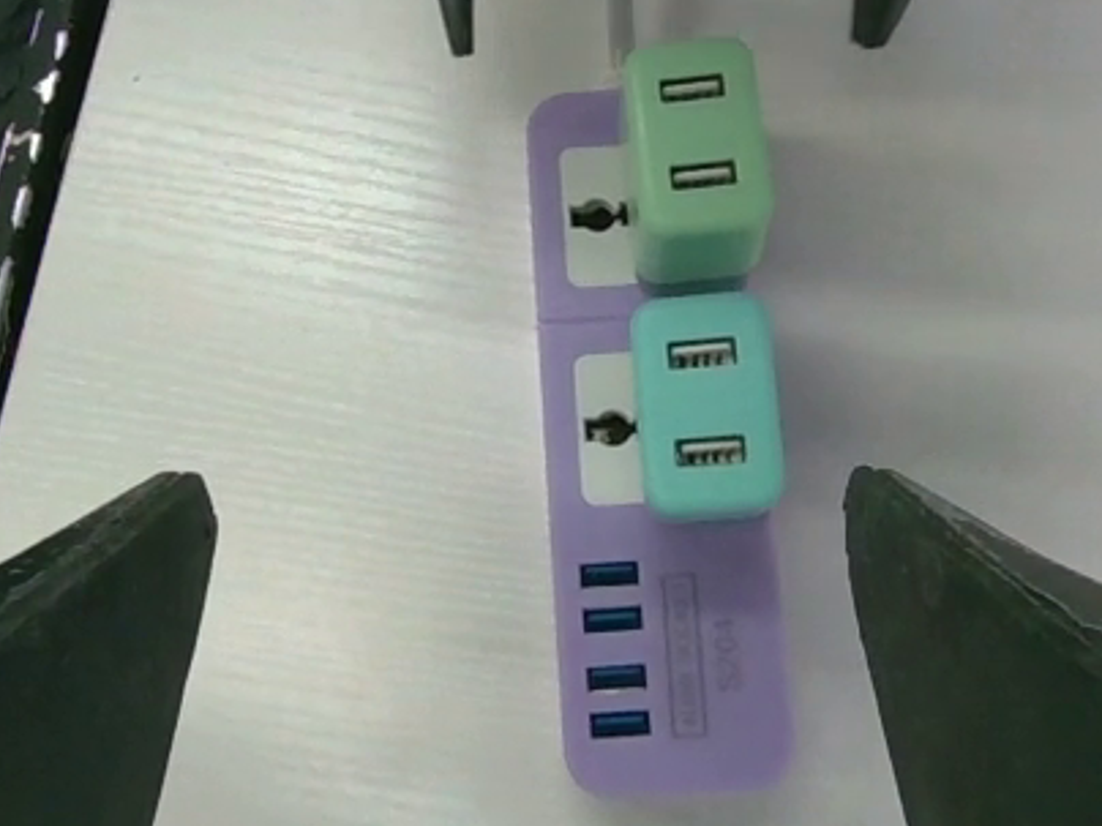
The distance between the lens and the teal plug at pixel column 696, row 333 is 21.6 centimetres.
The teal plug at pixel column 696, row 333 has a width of 2.5 centimetres.
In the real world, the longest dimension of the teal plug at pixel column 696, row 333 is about 4.1 centimetres.
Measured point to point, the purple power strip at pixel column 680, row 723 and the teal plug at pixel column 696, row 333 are 8.7 centimetres apart.
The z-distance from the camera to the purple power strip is 24.7 centimetres.
